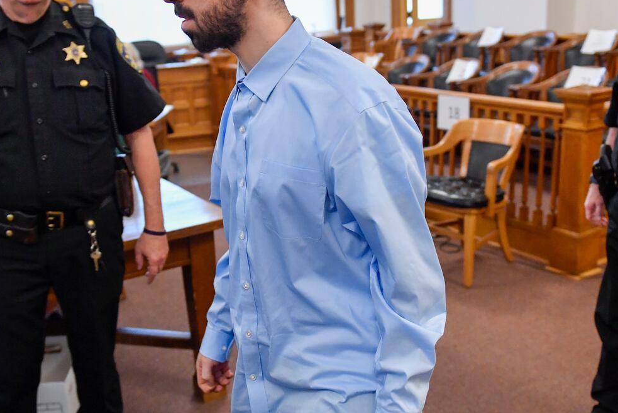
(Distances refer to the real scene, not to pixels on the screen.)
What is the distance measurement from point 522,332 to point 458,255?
3.41 feet

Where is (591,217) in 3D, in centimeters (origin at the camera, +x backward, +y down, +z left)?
(-240, 4, -92)

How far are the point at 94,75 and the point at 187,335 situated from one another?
1293mm

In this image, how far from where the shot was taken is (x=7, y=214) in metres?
1.80

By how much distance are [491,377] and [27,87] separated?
2.02 metres

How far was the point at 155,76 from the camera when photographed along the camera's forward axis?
24.5 feet

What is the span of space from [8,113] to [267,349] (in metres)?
1.05

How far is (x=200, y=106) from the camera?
7700mm

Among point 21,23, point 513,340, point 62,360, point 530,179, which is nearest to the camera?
point 21,23

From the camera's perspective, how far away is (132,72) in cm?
199

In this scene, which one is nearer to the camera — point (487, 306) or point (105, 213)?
point (105, 213)

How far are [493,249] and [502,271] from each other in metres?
0.36

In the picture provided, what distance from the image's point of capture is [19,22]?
1.82m

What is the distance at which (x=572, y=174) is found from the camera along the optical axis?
146 inches

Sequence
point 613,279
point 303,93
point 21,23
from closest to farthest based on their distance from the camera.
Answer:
point 303,93
point 21,23
point 613,279

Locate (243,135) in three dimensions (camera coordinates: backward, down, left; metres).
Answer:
(-1.10, -0.11, 0.10)

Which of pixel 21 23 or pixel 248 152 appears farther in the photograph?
pixel 21 23

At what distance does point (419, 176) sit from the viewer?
104cm

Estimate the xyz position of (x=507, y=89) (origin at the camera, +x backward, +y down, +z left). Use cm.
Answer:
(-586, -93, -158)

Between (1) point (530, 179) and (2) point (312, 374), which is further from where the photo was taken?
(1) point (530, 179)

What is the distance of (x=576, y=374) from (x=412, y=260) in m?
2.15

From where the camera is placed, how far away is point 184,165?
7.03 meters

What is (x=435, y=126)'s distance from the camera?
5760 mm
